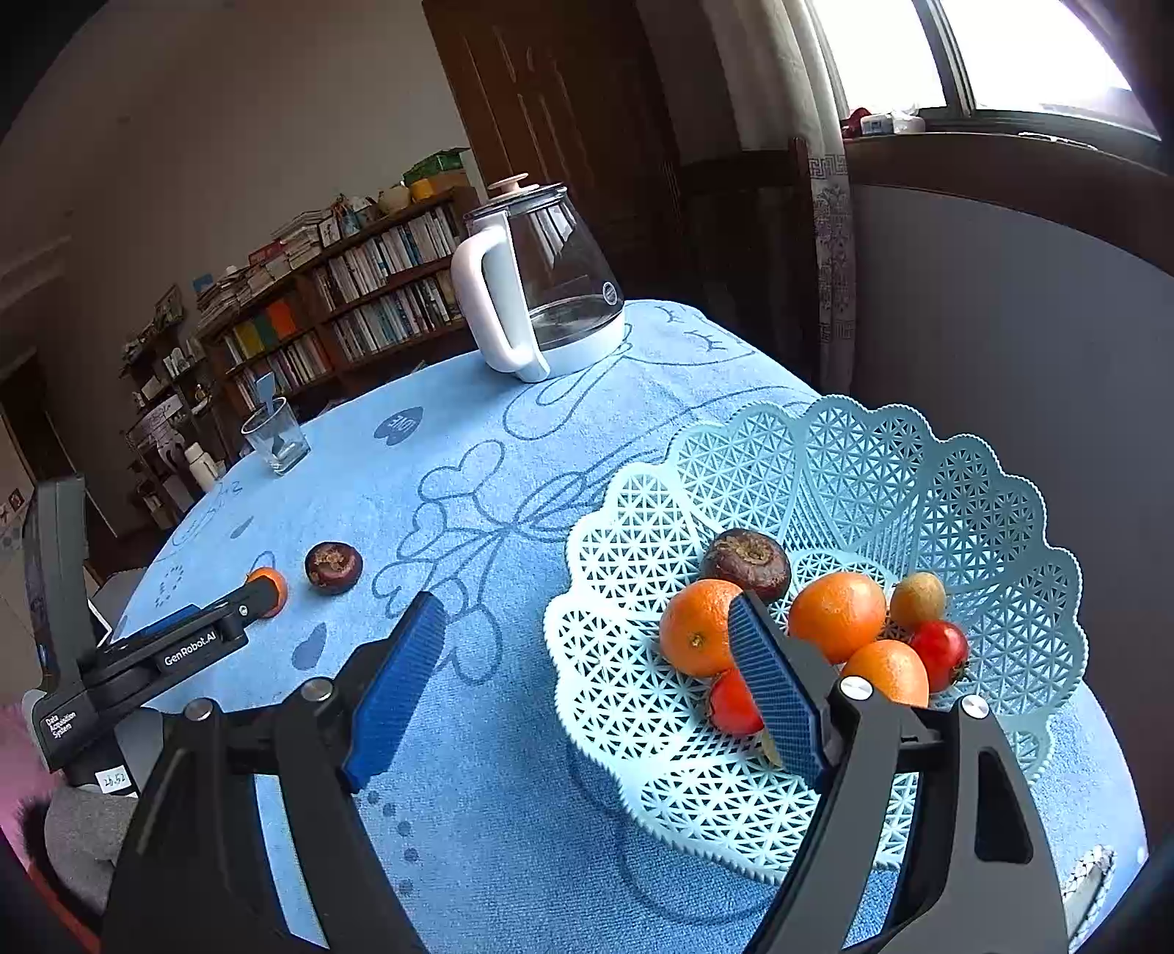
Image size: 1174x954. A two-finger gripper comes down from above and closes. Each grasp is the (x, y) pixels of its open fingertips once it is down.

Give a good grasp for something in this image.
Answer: [[295, 590], [384, 544]]

